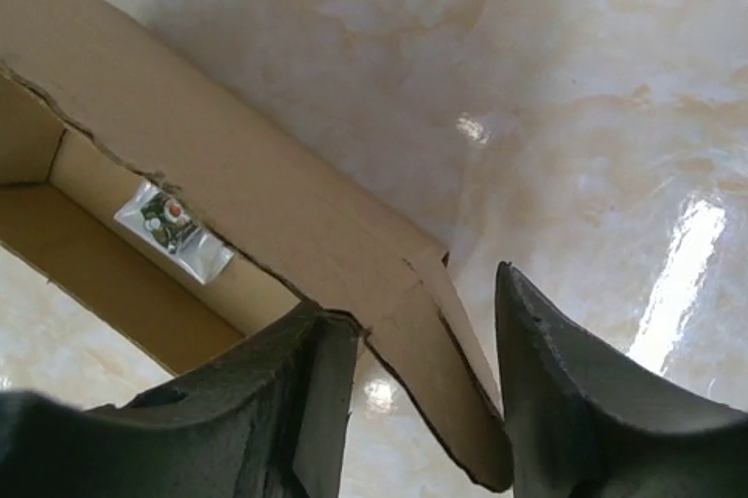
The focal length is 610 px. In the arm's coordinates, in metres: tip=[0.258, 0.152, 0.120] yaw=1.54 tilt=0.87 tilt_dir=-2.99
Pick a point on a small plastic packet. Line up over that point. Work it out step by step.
Small plastic packet: at (154, 215)
Spot straight below the gripper: (483, 239)
Gap right in the image ≈ -0.144 m
Gap up in the image ≈ 0.007 m
Image right, in the arm's axes = (cos(yaw), sin(yaw)) = (cos(1.54), sin(1.54)) = (0.031, 1.000)
Image up, in the arm's axes = (-sin(yaw), cos(yaw)) = (-1.000, 0.031)
Move = gap right * image right + gap up * image up = -0.144 * (0.031, 1.000) + 0.007 * (-1.000, 0.031) = (-0.011, -0.144) m
Target = tip + move = (0.258, 0.152) + (-0.011, -0.144) = (0.247, 0.008) m
Length of the move = sqrt((-0.011)^2 + (-0.144)^2) = 0.144 m
Lined up before moving (within 0.02 m)? 0.144 >= 0.02, so no
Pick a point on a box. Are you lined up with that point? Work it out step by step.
Box: at (24, 179)
Spot straight below the gripper: (483, 239)
Gap right in the image ≈ -0.213 m
Gap up in the image ≈ 0.022 m
Image right, in the arm's axes = (cos(yaw), sin(yaw)) = (cos(1.54), sin(1.54)) = (0.031, 1.000)
Image up, in the arm's axes = (-sin(yaw), cos(yaw)) = (-1.000, 0.031)
Move = gap right * image right + gap up * image up = -0.213 * (0.031, 1.000) + 0.022 * (-1.000, 0.031) = (-0.029, -0.212) m
Target = tip + move = (0.258, 0.152) + (-0.029, -0.212) = (0.229, -0.060) m
Length of the move = sqrt((-0.029)^2 + (-0.212)^2) = 0.214 m
Lined up (within 0.02 m)? 0.214 >= 0.02, so no
